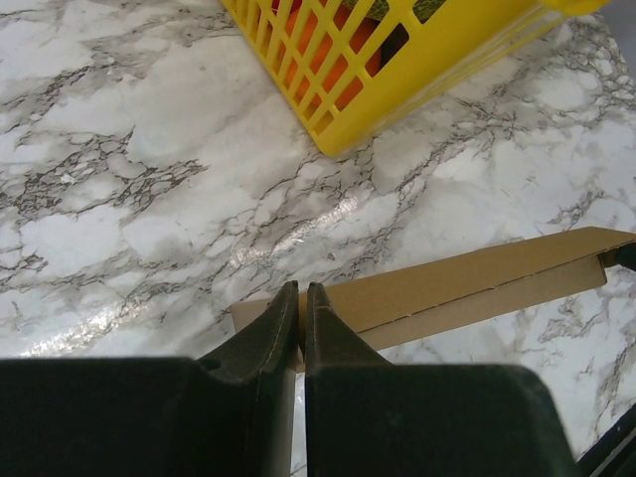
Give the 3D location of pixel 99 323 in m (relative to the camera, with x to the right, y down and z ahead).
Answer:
(-0.144, 0.052, 0.252)

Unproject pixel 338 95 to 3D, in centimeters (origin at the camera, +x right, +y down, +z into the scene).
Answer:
(1.1, -9.3, 24.5)

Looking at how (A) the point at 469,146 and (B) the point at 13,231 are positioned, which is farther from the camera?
(A) the point at 469,146

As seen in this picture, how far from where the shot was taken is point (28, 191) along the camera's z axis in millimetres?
251

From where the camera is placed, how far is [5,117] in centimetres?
25.4

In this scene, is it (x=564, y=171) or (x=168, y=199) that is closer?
(x=168, y=199)

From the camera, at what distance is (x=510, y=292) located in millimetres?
199

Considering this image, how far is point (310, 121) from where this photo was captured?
0.974 ft

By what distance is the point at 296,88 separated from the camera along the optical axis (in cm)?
28.8

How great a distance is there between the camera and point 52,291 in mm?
246

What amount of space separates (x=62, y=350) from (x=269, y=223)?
16.0cm

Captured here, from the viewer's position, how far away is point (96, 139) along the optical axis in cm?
27.0

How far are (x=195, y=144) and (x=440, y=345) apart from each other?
0.259 meters

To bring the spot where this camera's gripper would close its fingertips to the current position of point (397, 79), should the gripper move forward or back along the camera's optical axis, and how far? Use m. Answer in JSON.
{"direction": "forward", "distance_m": 0.045}

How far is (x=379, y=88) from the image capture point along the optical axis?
0.209 meters

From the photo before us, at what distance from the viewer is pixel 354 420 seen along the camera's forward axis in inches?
1.21

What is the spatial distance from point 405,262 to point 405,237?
0.075 feet

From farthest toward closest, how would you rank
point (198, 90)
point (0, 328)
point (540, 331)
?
point (540, 331) → point (198, 90) → point (0, 328)

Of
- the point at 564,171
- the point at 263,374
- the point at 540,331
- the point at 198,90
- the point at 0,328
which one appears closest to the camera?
the point at 263,374

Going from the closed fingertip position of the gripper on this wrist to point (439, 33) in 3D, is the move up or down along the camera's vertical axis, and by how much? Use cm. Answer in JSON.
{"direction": "up", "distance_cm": 10.4}

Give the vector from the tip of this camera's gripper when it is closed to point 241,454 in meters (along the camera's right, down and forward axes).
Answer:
(-0.005, 0.012, -0.092)

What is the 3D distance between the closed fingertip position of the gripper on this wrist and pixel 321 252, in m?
0.163

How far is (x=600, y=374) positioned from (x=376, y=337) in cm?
35.3

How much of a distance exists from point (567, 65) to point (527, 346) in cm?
33.9

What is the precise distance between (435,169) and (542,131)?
0.515 feet

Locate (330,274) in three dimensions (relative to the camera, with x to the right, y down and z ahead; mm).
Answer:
(8, 25, 311)

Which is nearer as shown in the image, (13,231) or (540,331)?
(13,231)
